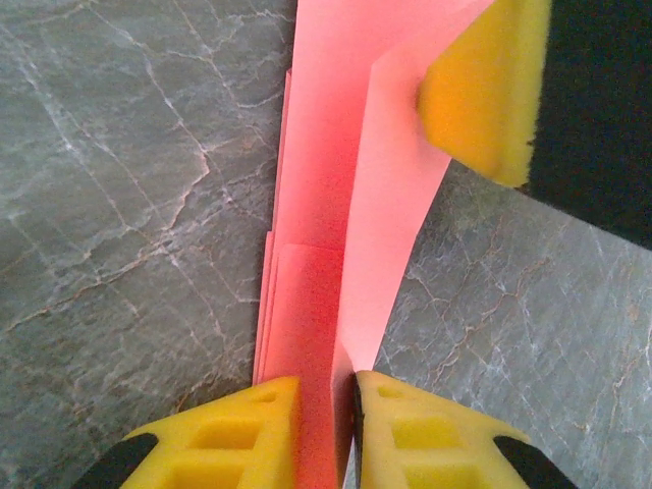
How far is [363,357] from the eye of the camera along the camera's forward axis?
10.8cm

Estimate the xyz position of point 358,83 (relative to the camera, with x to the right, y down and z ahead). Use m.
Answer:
(0.010, -0.043, 0.106)

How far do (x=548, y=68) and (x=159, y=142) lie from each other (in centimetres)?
7.3

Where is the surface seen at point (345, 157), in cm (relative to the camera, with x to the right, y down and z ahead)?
(0.6, -2.3, 10.3)

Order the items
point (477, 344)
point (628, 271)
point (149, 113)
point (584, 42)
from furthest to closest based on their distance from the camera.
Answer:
point (628, 271), point (477, 344), point (149, 113), point (584, 42)

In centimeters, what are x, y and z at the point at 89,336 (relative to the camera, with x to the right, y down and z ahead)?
(-4.3, 1.7, 7.4)

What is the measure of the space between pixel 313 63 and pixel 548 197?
0.219ft

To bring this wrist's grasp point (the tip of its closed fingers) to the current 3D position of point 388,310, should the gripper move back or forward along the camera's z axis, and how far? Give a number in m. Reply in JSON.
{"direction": "forward", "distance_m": 0.023}

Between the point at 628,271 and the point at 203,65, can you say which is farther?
the point at 628,271

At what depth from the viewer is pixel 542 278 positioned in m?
0.17

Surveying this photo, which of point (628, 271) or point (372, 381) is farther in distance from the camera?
point (628, 271)

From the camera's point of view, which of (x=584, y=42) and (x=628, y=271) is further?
(x=628, y=271)

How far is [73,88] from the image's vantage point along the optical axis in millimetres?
76

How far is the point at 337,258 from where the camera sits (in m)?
0.10

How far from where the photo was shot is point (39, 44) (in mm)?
73

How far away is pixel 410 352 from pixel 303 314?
43mm

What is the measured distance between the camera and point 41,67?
0.07 meters

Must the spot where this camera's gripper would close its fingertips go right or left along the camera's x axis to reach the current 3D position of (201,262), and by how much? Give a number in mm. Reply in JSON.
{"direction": "left", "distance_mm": 27}

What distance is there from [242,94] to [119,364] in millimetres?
65

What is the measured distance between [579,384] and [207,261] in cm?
18.0

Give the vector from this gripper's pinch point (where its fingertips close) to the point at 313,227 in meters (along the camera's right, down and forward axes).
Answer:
(-0.003, -0.039, 0.006)

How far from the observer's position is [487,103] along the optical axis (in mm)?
71

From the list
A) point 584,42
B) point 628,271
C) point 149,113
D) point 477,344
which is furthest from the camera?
point 628,271

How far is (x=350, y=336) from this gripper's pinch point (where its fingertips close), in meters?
0.02

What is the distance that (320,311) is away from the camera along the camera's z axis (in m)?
0.10

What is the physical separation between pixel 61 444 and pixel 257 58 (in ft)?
0.30

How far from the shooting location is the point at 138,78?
0.08m
